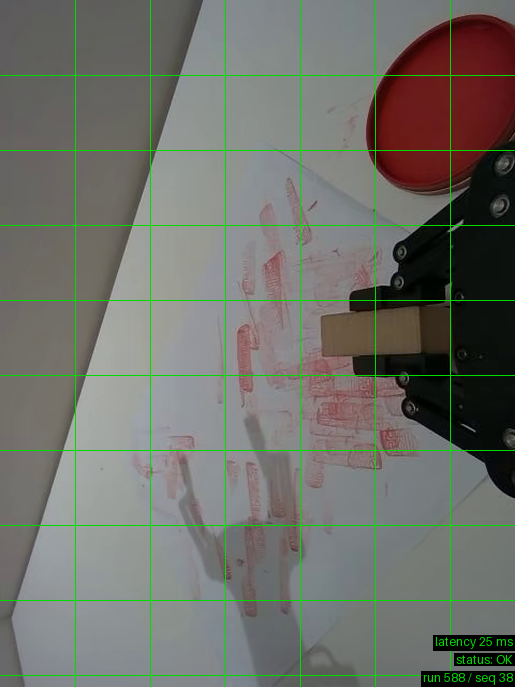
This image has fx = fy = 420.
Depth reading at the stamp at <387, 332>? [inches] 6.0in
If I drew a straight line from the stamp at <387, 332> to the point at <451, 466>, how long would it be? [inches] 2.6in
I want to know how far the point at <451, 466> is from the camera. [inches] 6.7in
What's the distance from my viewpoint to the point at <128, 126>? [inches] 13.0in
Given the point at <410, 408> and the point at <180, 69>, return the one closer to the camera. the point at <410, 408>
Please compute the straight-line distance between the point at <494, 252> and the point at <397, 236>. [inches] 3.7in
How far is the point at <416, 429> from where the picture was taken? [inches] 7.1in
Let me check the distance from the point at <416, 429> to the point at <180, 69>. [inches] 12.5in
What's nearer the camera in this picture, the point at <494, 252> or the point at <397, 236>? the point at <494, 252>
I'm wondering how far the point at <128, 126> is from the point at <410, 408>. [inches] 12.2in
